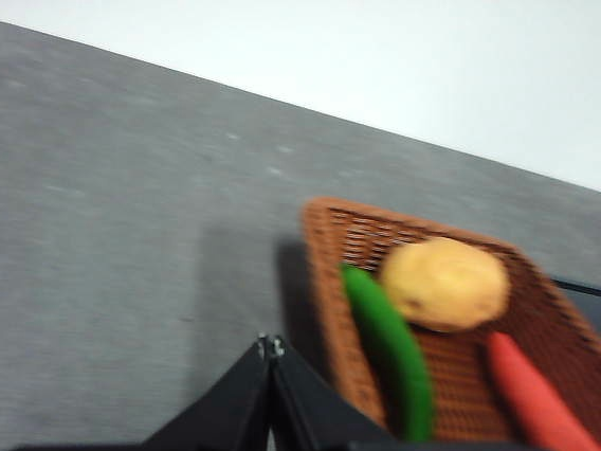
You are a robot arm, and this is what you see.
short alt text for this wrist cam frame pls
Brown basket of colorful produce-like items on a gray surface
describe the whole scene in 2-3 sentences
A brown woven basket sits on a gray surface toward the right side of the view, holding a green elongated item, a rounded yellow item and a red elongated item. Dark gripper fingers show at the bottom edge. The background beyond the surface is plain and white.
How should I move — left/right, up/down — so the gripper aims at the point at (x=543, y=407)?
Move 6.2 in right and 4.3 in down to align with the point at (x=543, y=407).
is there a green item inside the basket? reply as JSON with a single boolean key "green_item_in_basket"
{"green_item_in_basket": true}
